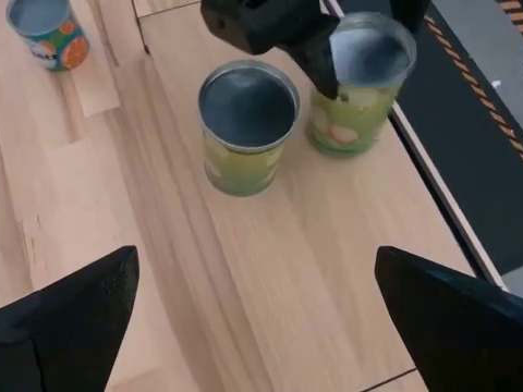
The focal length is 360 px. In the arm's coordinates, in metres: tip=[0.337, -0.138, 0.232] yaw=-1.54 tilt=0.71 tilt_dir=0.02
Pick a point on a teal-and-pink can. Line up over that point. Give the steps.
Teal-and-pink can: pixel (41, 20)
Going straight down, the gripper lands at: (239, 304)
Offset right in the image ≈ -0.204 m
Offset up in the image ≈ 0.277 m
Image right, in the arm's axes = (cos(yaw), sin(yaw)) = (cos(-1.54), sin(-1.54)) = (0.031, -1.000)
Image up, in the arm's axes = (-sin(yaw), cos(yaw)) = (1.000, 0.031)
Move = offset right × image right + offset up × image up = -0.204 × (0.031, -1.000) + 0.277 × (1.000, 0.031) = (0.271, 0.213) m
Target = tip + move = (0.337, -0.138) + (0.271, 0.213) = (0.608, 0.075) m
Length of the move = √(0.271² + 0.213²) = 0.345 m
Lined up before moving (within 0.02 m)? 0.345 ≥ 0.02, so no
